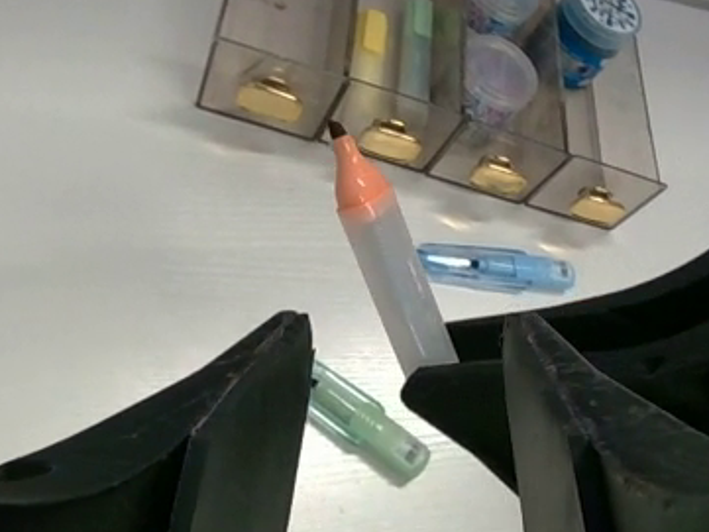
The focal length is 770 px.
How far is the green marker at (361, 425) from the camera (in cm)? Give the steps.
True span ≈ 2.8 cm
Edge pixels: (347, 446), (378, 403)
Span in pixels = √((378 − 347)² + (446 − 403)²) = 53 px
Depth = focal length × true span / span in pixels = 770 × 2.8 / 53 = 40.7 cm
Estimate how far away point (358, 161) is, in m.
0.229
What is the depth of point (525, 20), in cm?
59.4
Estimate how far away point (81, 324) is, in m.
0.386
